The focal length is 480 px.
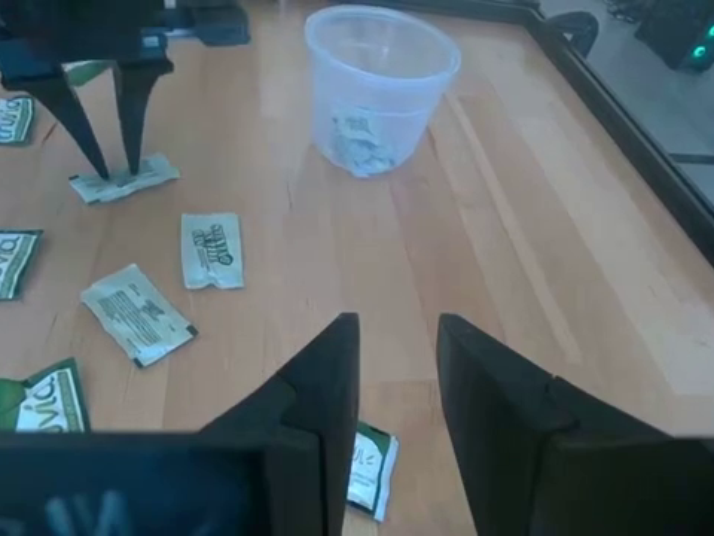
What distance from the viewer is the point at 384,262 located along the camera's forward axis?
1.015 ft

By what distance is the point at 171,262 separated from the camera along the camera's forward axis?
0.28m

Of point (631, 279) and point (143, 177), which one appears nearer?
point (143, 177)

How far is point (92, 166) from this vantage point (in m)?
0.32

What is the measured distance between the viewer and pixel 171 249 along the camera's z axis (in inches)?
11.25

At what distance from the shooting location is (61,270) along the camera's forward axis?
26.3 centimetres

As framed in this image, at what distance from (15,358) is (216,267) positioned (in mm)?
107

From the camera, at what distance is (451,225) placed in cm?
34.4

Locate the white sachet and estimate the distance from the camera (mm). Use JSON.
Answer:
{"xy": [122, 182], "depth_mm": 313}

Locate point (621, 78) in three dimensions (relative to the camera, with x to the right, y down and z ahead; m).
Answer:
(1.443, -1.037, 2.637)

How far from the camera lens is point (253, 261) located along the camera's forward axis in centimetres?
29.1

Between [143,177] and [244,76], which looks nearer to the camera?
[143,177]

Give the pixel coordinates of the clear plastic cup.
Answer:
(381, 82)

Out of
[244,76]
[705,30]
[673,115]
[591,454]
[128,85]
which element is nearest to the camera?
[591,454]

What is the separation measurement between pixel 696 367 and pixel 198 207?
328mm

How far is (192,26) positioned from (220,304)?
0.522 ft

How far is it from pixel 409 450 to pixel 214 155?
0.791ft

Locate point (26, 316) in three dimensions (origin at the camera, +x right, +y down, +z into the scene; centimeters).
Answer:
(-16.7, 2.4, 24.1)

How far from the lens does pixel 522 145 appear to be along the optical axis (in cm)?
43.2
